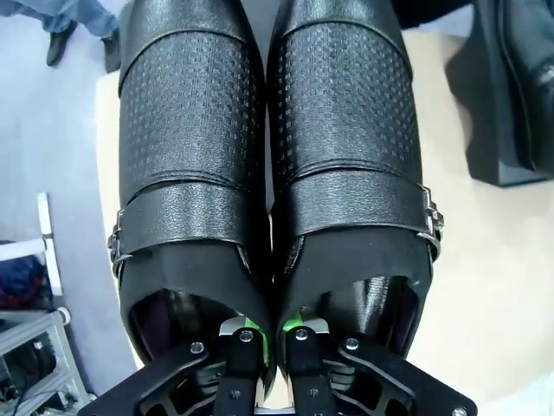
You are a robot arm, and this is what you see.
camera depth of pixel 498,39: 26 centimetres
camera depth of pixel 67,392: 109 centimetres
camera depth of pixel 311,385: 8 centimetres
camera depth of pixel 78,310: 128 centimetres
camera depth of pixel 108,233: 38 centimetres
camera depth of pixel 196,178: 11 centimetres
pixel 136,207 camera range: 11 centimetres
